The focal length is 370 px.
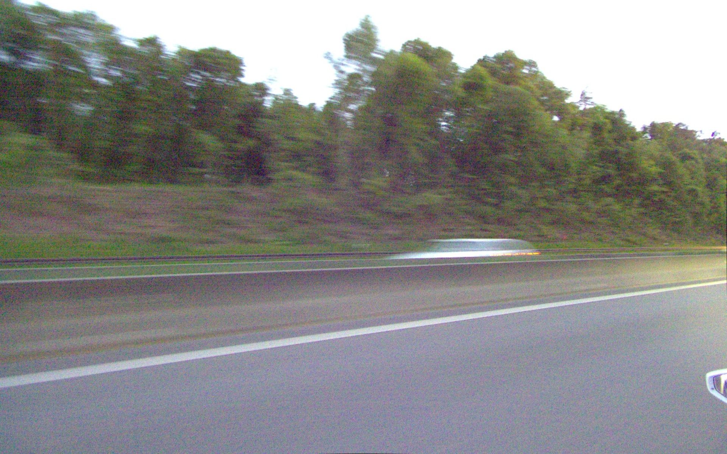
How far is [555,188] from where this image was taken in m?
60.9

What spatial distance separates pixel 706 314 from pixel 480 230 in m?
37.1

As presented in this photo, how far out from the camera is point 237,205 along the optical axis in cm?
3122

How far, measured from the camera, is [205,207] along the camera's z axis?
31.0 m

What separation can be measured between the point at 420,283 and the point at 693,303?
21.2ft

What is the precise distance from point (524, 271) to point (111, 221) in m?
28.2

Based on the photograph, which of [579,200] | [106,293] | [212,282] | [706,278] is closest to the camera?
[106,293]

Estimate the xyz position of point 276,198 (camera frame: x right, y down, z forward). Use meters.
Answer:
(-8.62, -2.84, 35.79)

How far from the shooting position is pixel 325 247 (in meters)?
30.9

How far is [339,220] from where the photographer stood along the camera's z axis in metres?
36.5

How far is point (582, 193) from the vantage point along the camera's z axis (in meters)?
60.4

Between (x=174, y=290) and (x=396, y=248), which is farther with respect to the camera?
(x=396, y=248)

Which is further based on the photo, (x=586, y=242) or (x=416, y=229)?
(x=586, y=242)

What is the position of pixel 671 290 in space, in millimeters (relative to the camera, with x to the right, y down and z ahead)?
(8334, 1598, 10172)

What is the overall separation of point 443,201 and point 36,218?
39.3 metres

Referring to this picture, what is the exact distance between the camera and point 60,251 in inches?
843

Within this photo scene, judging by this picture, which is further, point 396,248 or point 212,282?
point 396,248

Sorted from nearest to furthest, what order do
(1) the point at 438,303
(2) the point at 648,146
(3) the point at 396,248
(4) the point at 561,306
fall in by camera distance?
(1) the point at 438,303
(4) the point at 561,306
(3) the point at 396,248
(2) the point at 648,146

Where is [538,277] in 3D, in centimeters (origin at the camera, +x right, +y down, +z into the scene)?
(410, 111, 888)

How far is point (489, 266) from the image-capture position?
26.7 ft

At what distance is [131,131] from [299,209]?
41.0 metres

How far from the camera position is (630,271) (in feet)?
36.7

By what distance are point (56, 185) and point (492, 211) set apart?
43.5 metres
